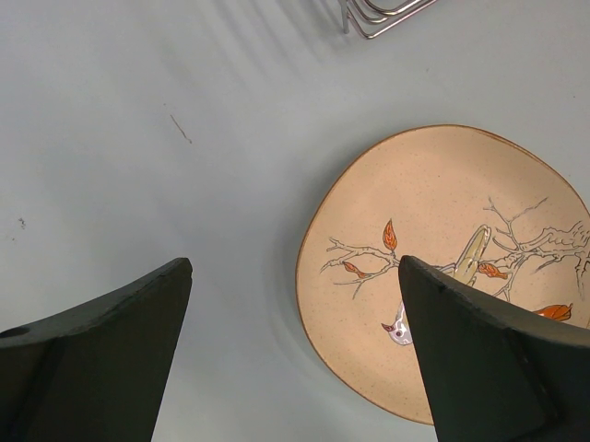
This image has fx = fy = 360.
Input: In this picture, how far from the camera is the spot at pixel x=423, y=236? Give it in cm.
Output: 25.7
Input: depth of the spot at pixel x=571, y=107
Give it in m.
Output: 0.259
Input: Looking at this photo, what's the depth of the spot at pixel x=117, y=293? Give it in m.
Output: 0.107
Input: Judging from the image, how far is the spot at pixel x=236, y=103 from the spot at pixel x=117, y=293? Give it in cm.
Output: 18.8
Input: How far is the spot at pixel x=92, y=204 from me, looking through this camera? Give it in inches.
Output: 10.4
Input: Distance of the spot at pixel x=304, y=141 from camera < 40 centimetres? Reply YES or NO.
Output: YES
